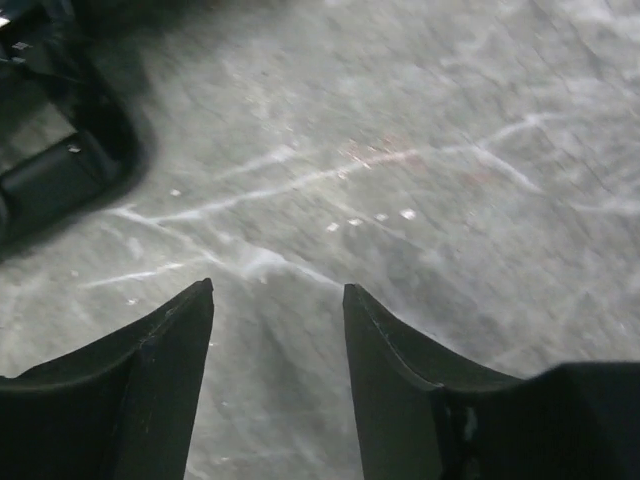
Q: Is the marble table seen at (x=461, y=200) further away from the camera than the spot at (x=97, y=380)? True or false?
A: true
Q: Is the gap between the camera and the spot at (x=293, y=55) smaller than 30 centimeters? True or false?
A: true
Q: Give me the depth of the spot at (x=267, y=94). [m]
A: about 0.176 meters
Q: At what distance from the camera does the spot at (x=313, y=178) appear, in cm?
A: about 17.5 centimeters
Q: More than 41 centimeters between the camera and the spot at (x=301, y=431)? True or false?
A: false
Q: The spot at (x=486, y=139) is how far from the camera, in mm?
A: about 170 millimeters
